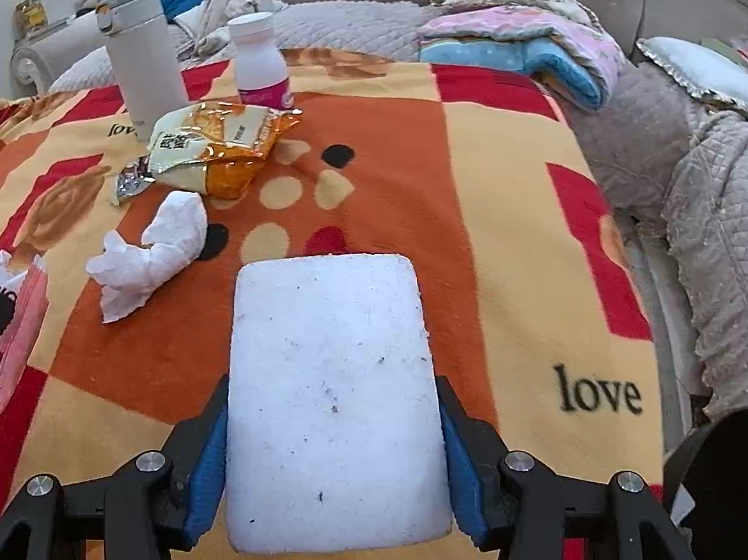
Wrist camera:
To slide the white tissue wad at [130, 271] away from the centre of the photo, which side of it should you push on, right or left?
right
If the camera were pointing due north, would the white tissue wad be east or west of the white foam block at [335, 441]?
west
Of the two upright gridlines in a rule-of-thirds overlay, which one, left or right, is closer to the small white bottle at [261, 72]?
left
